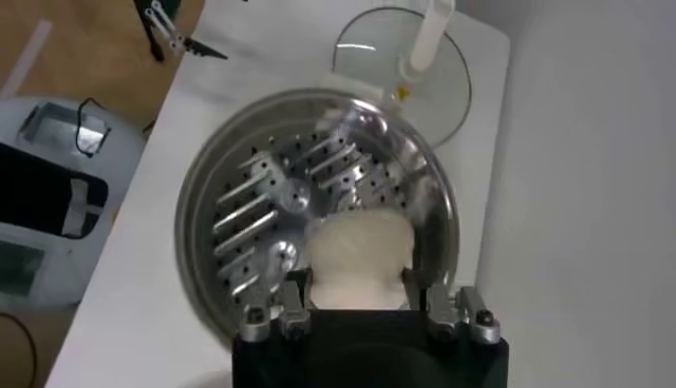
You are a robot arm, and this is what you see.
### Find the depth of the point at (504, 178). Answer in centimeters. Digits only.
65.9

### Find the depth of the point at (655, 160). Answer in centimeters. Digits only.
39.7

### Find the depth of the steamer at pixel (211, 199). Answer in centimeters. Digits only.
38.8

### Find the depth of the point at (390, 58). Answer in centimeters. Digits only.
66.5

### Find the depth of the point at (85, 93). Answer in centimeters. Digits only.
122.5

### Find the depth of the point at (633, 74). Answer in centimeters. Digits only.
45.9

